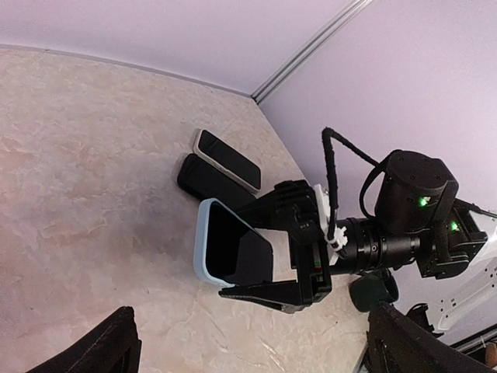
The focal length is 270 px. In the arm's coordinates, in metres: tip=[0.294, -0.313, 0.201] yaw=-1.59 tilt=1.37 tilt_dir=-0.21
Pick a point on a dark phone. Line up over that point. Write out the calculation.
Dark phone: pixel (199, 179)
Going straight down, the gripper lands at: (111, 364)
Offset right in the image ≈ 0.054 m
Offset up in the image ≈ 0.280 m
Image right, in the arm's axes = (cos(yaw), sin(yaw)) = (cos(-1.59), sin(-1.59)) = (-0.019, -1.000)
Image up, in the arm's axes = (-sin(yaw), cos(yaw)) = (1.000, -0.019)
Move = offset right · image right + offset up · image up = 0.054 · (-0.019, -1.000) + 0.280 · (1.000, -0.019) = (0.279, -0.059) m
Target = tip + move = (0.294, -0.313) + (0.279, -0.059) = (0.573, -0.372) m
Distance to move = √(0.279² + (-0.059)²) = 0.285 m
Lined up to begin with (within 0.02 m)? 0.285 ≥ 0.02, so no
